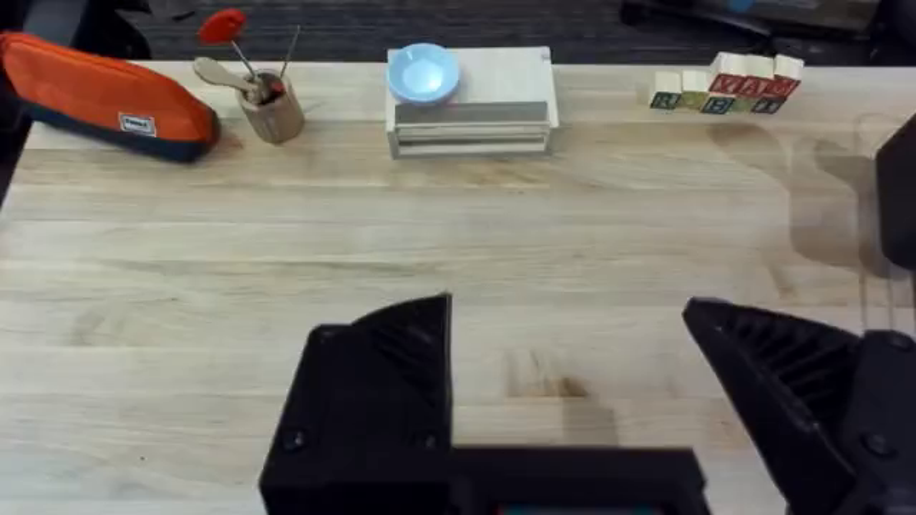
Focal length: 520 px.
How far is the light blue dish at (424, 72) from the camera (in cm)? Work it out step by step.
True size ≈ 7.9 cm
Edge pixels: (387, 73), (460, 73)
Size in the image = 460 - 387 = 73 px
Depth = focal length · true size / size in the image = 520 · 7.9 / 73 = 56.3 cm
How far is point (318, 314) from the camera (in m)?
0.530
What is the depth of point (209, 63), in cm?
53.4
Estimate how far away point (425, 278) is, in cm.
54.5
